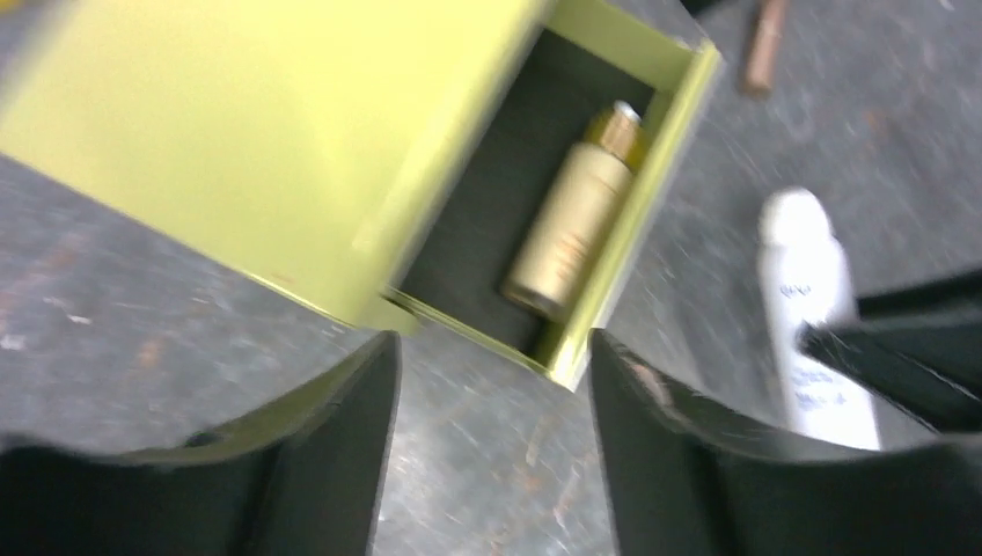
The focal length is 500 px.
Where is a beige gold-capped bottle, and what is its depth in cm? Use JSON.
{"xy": [605, 156], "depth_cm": 32.7}
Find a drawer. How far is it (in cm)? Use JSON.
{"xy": [352, 176], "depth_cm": 18.9}
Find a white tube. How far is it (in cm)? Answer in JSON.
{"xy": [803, 265], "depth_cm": 26.4}
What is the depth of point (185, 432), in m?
0.35
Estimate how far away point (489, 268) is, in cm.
36.6
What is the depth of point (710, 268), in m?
0.37
